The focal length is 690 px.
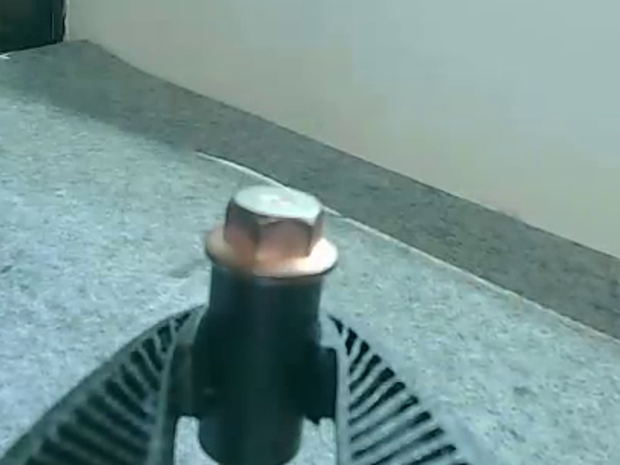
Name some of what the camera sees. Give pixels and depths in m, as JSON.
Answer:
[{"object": "plain pale wall", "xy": [478, 8], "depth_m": 0.472}]

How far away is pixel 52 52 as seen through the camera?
0.712m

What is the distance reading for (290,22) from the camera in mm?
571

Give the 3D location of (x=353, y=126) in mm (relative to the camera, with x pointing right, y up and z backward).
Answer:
(36, 87, -566)

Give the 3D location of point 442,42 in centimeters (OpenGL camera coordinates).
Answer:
(9.6, 13.8, -49.6)

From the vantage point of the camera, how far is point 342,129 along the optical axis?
1.880ft

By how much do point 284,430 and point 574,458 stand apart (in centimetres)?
22.6

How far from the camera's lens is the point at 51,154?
1.653ft

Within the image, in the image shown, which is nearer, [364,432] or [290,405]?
[364,432]

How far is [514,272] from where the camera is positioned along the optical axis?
437 millimetres

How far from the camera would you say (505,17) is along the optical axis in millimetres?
463

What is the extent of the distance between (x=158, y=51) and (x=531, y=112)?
37.9cm

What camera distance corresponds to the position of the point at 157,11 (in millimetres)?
663

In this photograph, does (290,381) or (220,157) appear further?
(220,157)

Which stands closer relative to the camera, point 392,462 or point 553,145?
point 392,462

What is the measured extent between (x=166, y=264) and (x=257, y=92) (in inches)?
10.54

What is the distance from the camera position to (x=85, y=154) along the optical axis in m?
0.511

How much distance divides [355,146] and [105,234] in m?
0.234
